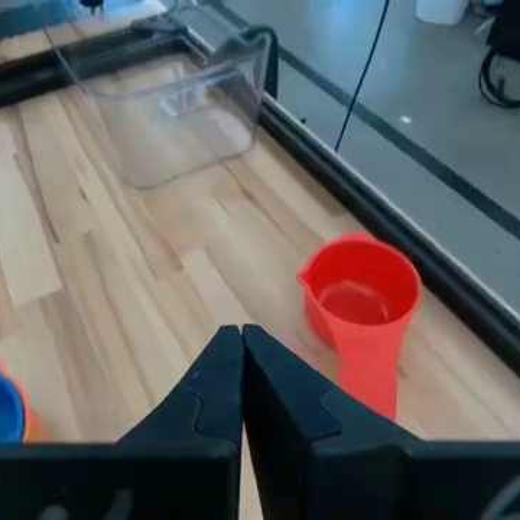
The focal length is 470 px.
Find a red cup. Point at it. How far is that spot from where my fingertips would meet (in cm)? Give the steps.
Where the fingertips would meet: at (246, 343), depth ~ 10.9 cm
Red cup: at (358, 276), depth ~ 35.3 cm
Ahead = object depth - fingertip depth = 35.3 - 10.9 = 24.4 cm
Right of the fingertips ~ 10.8 cm
Down from the fingertips ~ -0.9 cm
Distance = sqrt(ahead**2 + right**2 + down**2) = sqrt(24.4**2 + 10.8**2 + (-0.9)**2) = 26.7 cm
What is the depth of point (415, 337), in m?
0.341
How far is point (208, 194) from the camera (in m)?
0.451
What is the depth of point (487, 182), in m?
1.620
